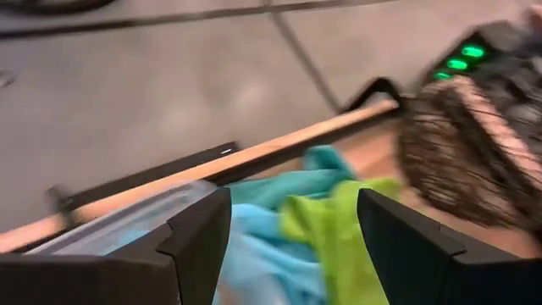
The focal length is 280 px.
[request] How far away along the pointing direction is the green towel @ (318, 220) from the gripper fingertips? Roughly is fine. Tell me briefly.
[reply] About 0.21 metres.
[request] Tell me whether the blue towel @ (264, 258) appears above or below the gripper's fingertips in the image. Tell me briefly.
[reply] The blue towel @ (264, 258) appears below the gripper's fingertips in the image.
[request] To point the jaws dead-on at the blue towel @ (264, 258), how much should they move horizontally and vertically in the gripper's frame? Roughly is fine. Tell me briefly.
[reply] The gripper should go 0.02 metres left and 0.17 metres down.
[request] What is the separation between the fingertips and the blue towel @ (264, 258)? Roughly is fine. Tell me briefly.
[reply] Around 0.24 metres to the blue towel @ (264, 258).
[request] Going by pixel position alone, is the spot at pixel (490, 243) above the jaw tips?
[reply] No.
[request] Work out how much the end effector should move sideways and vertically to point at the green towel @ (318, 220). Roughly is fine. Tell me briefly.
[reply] That's 0.05 metres right and 0.15 metres down.
